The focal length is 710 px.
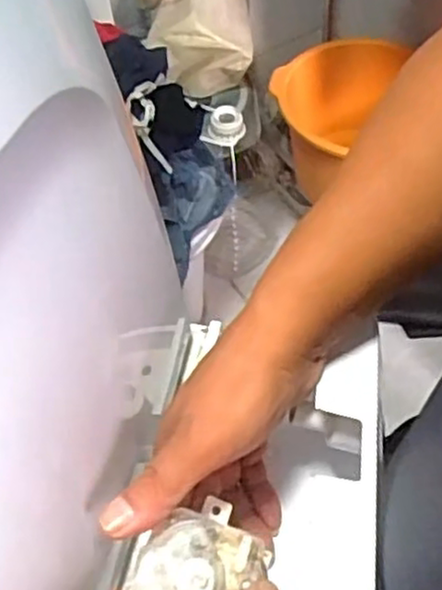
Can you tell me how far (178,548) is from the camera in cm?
36.5

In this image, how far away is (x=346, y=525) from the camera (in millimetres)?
416

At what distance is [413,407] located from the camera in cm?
136.5

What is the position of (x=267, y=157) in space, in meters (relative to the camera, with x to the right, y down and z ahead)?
(0.100, -0.297, 1.491)

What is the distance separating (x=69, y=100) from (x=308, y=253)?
14.5 centimetres

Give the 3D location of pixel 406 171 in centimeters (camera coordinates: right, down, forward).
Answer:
(9.6, -6.3, 35.6)

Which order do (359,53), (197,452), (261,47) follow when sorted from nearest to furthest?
(197,452), (359,53), (261,47)

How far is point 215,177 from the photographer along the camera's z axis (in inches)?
45.15

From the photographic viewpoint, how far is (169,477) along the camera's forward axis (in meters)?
0.352

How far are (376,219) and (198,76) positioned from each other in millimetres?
1091

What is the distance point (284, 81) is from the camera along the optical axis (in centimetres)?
127.5

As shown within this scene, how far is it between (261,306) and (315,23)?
118.3cm

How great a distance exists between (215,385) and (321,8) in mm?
1191

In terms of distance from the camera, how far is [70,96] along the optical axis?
332 mm

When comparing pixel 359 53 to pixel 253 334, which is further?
pixel 359 53

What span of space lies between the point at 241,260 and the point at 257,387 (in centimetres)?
119.7

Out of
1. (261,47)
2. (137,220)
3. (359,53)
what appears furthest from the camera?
(261,47)

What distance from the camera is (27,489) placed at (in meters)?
0.380

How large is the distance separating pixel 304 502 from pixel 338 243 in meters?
0.177

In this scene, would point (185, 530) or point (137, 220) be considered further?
point (137, 220)

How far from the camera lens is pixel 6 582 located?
14.67 inches

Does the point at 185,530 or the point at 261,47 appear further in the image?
the point at 261,47

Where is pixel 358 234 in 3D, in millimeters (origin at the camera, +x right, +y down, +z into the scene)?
(72, -32, 364)
